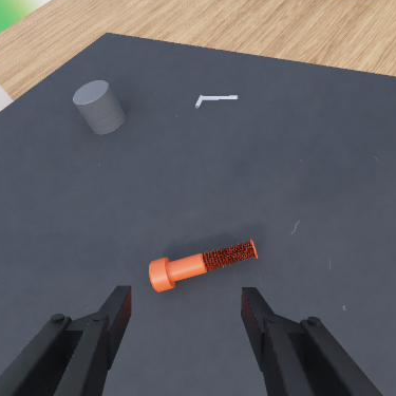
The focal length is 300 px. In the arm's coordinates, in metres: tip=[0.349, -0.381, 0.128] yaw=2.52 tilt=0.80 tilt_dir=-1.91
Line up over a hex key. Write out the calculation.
Hex key: at (214, 98)
Going straight down, the gripper lands at: (220, 341)
Offset right in the image ≈ 0.009 m
Offset up in the image ≈ 0.279 m
Image right, in the arm's axes = (cos(yaw), sin(yaw)) = (cos(2.52), sin(2.52)) = (-0.813, 0.582)
Image up, in the arm's axes = (-sin(yaw), cos(yaw)) = (-0.582, -0.813)
Move = offset right × image right + offset up × image up = 0.009 × (-0.813, 0.582) + 0.279 × (-0.582, -0.813) = (-0.170, -0.222) m
New position = tip + move = (0.349, -0.381) + (-0.170, -0.222) = (0.179, -0.603) m
Distance to move = √((-0.170)² + (-0.222)²) = 0.280 m
Lined up before moving (within 0.02 m)? 0.280 ≥ 0.02, so no
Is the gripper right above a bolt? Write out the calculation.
Bolt: at (195, 265)
Going straight down, the gripper lands at: (220, 341)
Offset right in the image ≈ -0.013 m
Offset up in the image ≈ 0.051 m
Image right, in the arm's axes = (cos(yaw), sin(yaw)) = (cos(2.52), sin(2.52)) = (-0.813, 0.582)
Image up, in the arm's axes = (-sin(yaw), cos(yaw)) = (-0.582, -0.813)
Move = offset right × image right + offset up × image up = -0.013 × (-0.813, 0.582) + 0.051 × (-0.582, -0.813) = (-0.019, -0.049) m
New position = tip + move = (0.349, -0.381) + (-0.019, -0.049) = (0.330, -0.430) m
Distance to move = √((-0.019)² + (-0.049)²) = 0.053 m
Lined up (within 0.02 m)? 0.053 ≥ 0.02, so no
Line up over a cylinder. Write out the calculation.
Cylinder: at (100, 107)
Going straight down, the gripper lands at: (220, 341)
Offset right in the image ≈ -0.129 m
Offset up in the image ≈ 0.262 m
Image right, in the arm's axes = (cos(yaw), sin(yaw)) = (cos(2.52), sin(2.52)) = (-0.813, 0.582)
Image up, in the arm's axes = (-sin(yaw), cos(yaw)) = (-0.582, -0.813)
Move = offset right × image right + offset up × image up = -0.129 × (-0.813, 0.582) + 0.262 × (-0.582, -0.813) = (-0.048, -0.288) m
New position = tip + move = (0.349, -0.381) + (-0.048, -0.288) = (0.301, -0.669) m
Distance to move = √((-0.048)² + (-0.288)²) = 0.292 m
Lined up before moving (within 0.02 m)? 0.292 ≥ 0.02, so no
